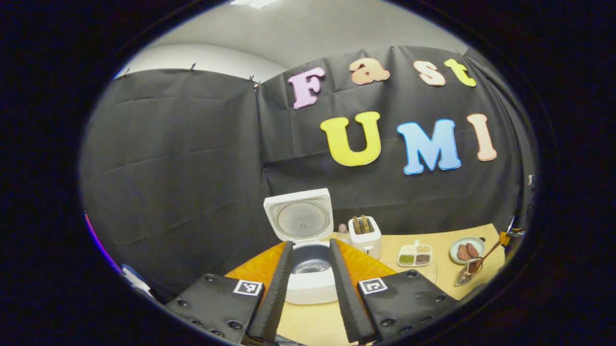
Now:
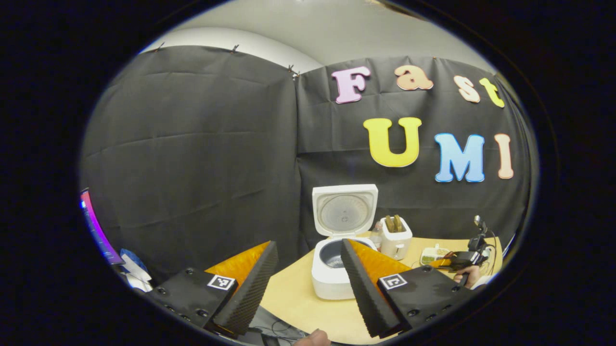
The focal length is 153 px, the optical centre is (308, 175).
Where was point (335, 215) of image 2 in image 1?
[293, 222]
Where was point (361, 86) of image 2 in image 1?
[316, 88]
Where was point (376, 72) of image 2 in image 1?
[330, 71]
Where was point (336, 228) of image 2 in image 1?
[298, 234]
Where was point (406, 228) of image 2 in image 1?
[375, 228]
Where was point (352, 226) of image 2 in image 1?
[313, 232]
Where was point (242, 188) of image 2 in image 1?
[212, 202]
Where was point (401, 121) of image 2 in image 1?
[358, 117]
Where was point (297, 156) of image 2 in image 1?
[263, 167]
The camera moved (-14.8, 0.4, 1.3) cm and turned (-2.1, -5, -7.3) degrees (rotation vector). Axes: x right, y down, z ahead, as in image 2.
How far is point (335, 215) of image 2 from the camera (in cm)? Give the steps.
Same point in image 1: (293, 222)
Lens distortion: too large to triangulate
Estimated depth ≈ 61.6 cm
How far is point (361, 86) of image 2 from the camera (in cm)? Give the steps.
Same point in image 1: (316, 88)
Lens distortion: too large to triangulate
Estimated depth ≈ 87.8 cm
